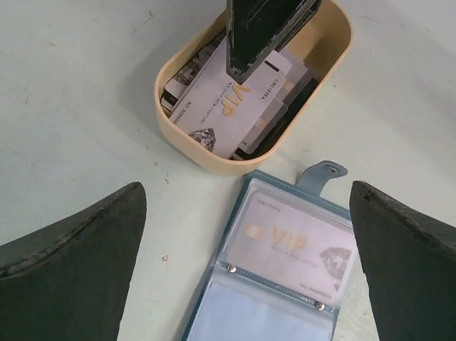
### Going 100 millimetres along the direction the fingers point: short of the beige tray located at [320, 42] still? Write 1 for yes and 0 for no.
1

### Range to the card holder located at [285, 257]? [millimeters]
266 millimetres

### Should the end effector go left or right so it's aligned with the card holder located at [285, 257]?
Right

### how much do we shift the wrist sideways to center the fingers on the beige tray located at [320, 42]
[millimeters]
68 millimetres right

